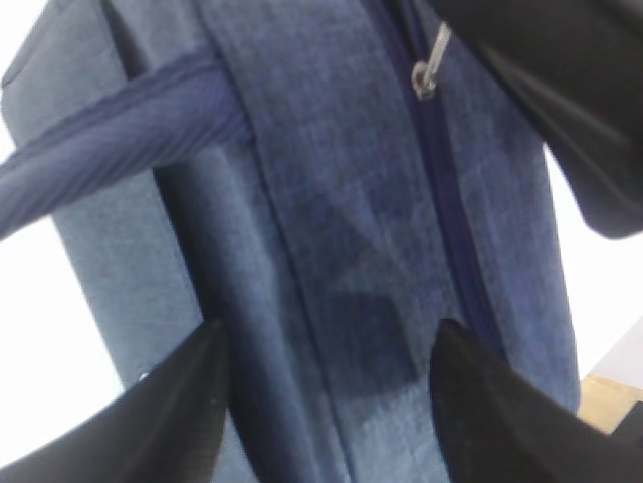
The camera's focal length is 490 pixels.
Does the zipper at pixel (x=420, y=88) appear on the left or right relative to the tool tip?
right
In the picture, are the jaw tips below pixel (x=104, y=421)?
no
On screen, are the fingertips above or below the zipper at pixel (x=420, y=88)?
below
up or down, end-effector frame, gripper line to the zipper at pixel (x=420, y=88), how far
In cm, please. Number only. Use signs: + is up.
6.3
